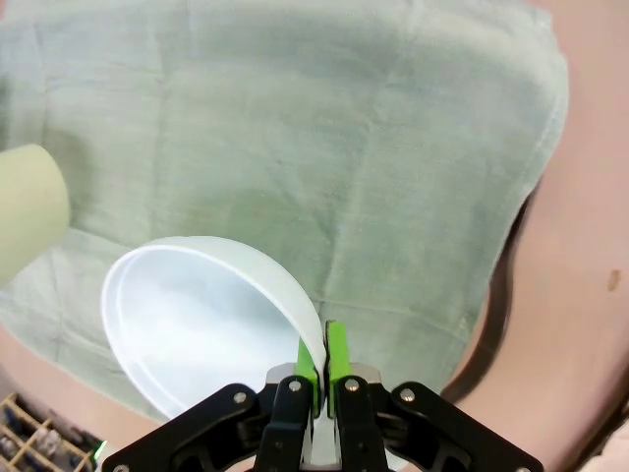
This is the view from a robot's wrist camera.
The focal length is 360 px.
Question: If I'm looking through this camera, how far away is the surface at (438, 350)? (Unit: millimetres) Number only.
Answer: 196

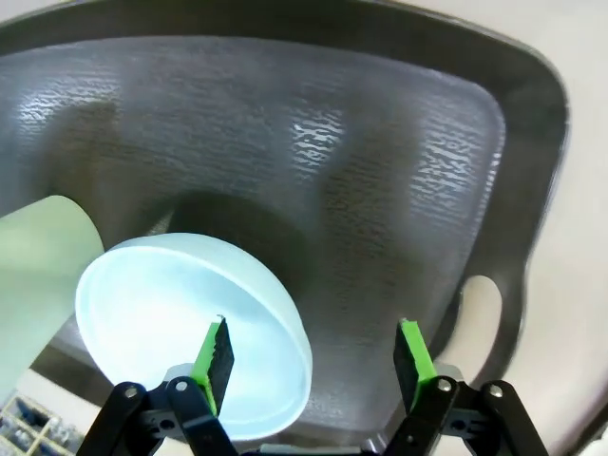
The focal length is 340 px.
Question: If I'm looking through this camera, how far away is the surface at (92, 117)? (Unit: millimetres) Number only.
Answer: 152

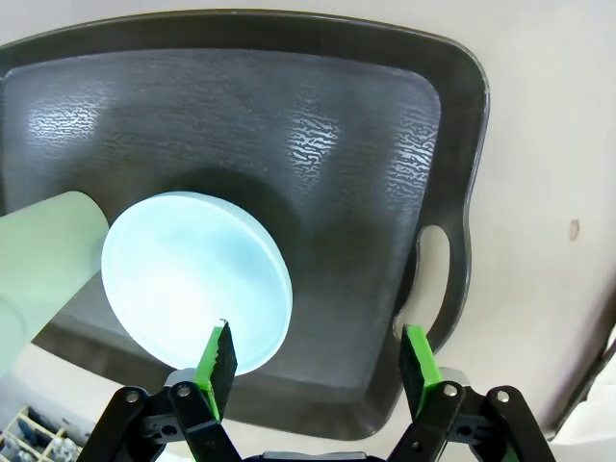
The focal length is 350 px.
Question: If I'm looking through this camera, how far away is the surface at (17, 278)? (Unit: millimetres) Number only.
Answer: 137

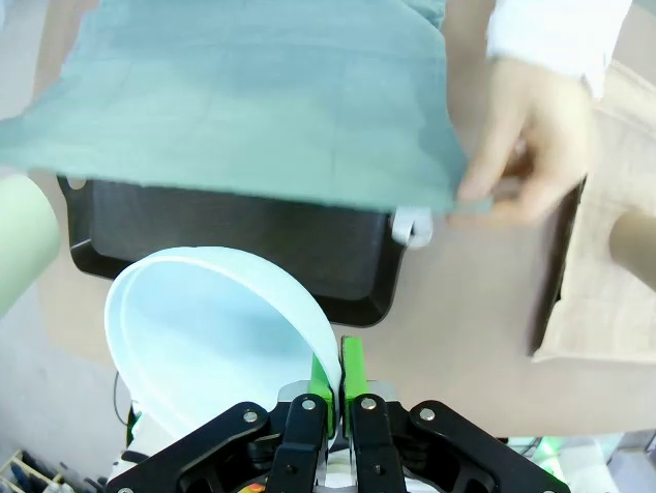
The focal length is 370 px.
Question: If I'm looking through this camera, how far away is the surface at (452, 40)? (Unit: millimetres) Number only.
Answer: 320

